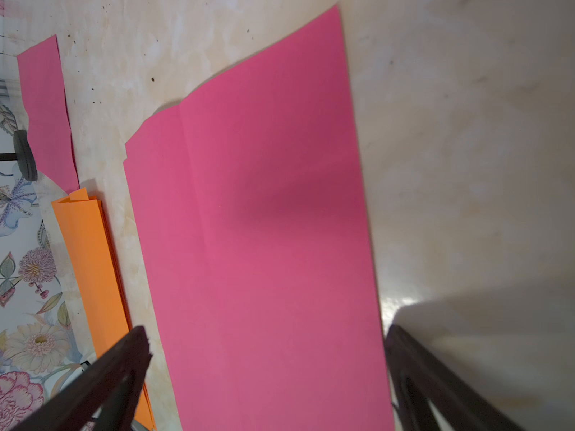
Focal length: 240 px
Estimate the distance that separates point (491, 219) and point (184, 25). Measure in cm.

17 cm

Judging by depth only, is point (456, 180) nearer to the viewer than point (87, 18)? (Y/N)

Y

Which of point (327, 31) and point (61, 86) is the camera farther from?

point (61, 86)

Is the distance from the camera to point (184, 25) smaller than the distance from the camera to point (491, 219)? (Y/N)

N

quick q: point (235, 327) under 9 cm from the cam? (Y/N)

N

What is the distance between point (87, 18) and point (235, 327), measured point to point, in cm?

29 cm

